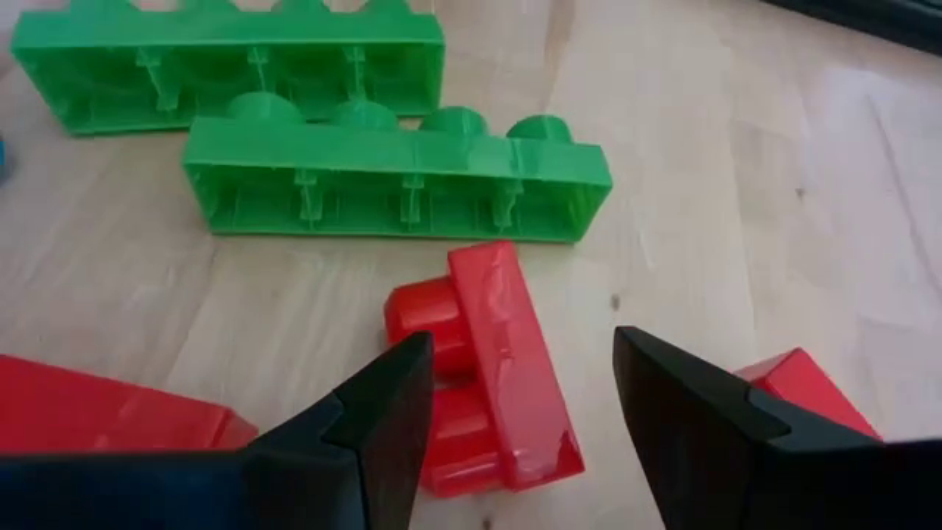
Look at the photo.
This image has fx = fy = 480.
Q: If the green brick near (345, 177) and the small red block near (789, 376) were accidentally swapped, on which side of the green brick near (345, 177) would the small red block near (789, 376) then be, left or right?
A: left
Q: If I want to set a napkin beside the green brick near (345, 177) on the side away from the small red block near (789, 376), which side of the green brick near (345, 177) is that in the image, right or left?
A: left
